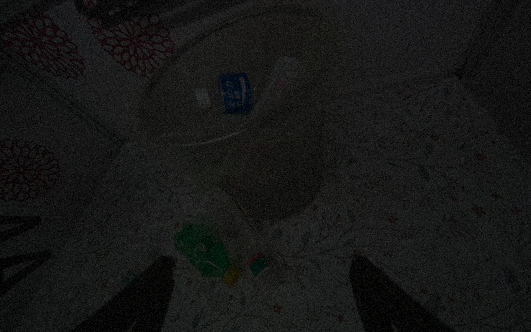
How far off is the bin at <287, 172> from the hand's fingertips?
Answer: Around 0.173m, I'd say.
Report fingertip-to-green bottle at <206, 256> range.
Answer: Looks like 0.296m.
